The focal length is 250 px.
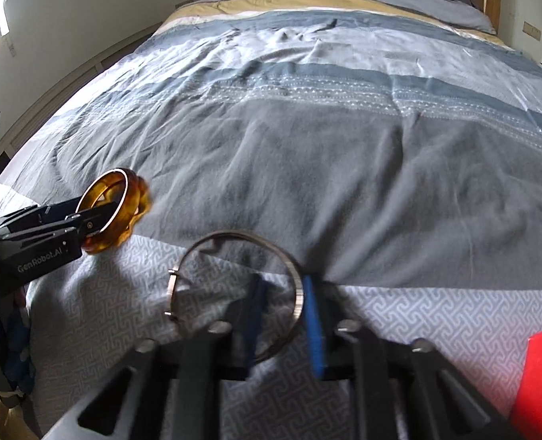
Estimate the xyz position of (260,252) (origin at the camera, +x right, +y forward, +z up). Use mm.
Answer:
(-5, 119, -16)

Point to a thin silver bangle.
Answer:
(297, 279)

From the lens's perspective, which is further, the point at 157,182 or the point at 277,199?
the point at 157,182

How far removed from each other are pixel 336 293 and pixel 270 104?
0.172 meters

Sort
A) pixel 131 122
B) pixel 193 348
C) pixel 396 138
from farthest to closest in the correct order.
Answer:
1. pixel 131 122
2. pixel 396 138
3. pixel 193 348

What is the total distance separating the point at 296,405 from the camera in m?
0.074

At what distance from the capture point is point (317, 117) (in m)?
0.180

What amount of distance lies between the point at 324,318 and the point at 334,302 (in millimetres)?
11

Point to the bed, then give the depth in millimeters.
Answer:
(327,147), 156 millimeters

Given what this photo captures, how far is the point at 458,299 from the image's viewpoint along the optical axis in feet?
0.271

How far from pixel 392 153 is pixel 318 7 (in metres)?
0.904

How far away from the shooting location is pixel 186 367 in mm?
56

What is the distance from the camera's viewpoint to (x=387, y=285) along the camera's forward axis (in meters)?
0.096

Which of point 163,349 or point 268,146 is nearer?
point 163,349

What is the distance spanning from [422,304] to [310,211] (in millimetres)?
73

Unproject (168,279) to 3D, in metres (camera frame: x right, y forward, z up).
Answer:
(-0.053, 0.117, -0.031)

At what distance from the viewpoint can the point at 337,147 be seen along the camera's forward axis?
0.155 meters

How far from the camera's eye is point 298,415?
72mm

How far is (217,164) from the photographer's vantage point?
0.162 metres
